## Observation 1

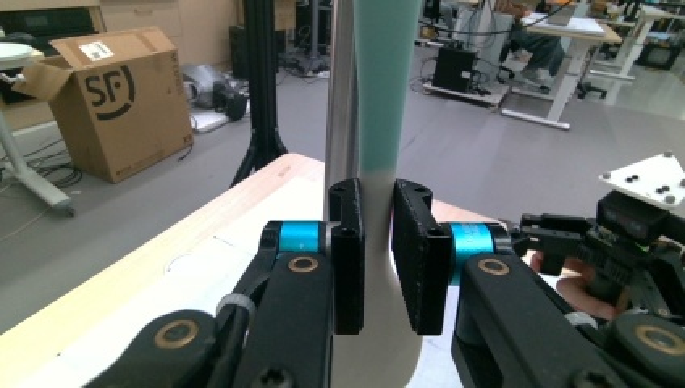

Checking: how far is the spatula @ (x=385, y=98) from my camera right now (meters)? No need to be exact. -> 0.1 m
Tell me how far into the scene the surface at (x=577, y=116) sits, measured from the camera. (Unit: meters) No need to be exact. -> 3.1 m
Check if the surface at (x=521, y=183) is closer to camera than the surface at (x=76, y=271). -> nope
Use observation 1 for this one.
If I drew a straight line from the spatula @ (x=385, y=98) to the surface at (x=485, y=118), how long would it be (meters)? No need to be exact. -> 3.0 m
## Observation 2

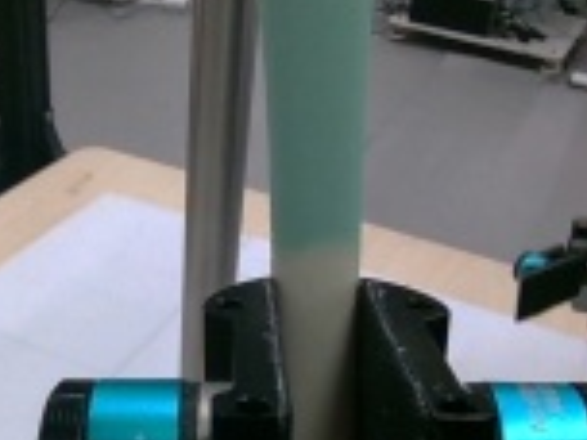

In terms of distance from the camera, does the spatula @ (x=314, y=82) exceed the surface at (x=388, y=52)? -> nope
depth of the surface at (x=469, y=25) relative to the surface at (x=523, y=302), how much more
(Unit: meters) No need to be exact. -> 2.9 m
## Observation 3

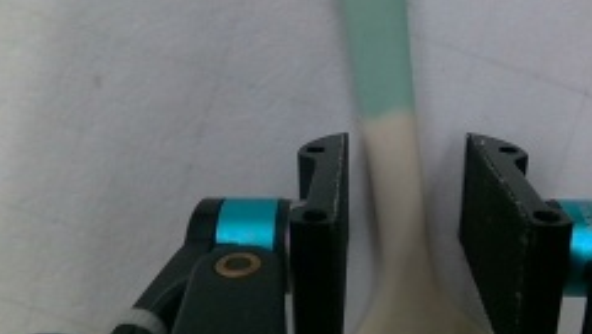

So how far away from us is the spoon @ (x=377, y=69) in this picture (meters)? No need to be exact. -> 0.1 m
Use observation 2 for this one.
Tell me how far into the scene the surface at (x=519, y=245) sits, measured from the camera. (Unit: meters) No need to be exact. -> 2.1 m
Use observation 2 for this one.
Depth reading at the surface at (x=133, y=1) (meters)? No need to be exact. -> 3.5 m
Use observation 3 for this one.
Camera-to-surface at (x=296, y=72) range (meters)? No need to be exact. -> 0.1 m
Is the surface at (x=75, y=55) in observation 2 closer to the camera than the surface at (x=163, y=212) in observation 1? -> nope
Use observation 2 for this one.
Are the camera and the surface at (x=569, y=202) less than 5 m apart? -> yep
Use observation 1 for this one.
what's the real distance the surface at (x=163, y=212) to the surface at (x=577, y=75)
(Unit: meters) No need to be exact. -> 2.9 m
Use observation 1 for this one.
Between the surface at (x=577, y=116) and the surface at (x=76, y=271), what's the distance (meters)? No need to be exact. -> 3.7 m
